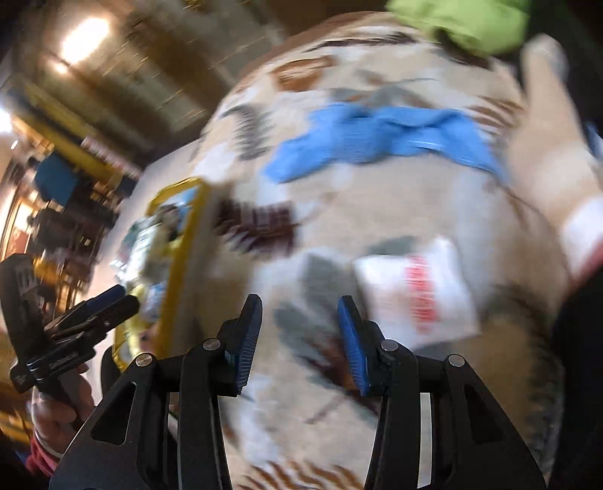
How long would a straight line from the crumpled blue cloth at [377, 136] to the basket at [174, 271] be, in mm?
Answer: 241
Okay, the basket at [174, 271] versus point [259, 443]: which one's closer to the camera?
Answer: point [259, 443]
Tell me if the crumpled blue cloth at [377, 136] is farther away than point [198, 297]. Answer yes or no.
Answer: no
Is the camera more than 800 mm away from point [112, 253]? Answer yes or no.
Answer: yes
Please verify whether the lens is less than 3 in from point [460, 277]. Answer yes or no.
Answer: no
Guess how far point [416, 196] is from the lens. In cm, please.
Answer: 17.7
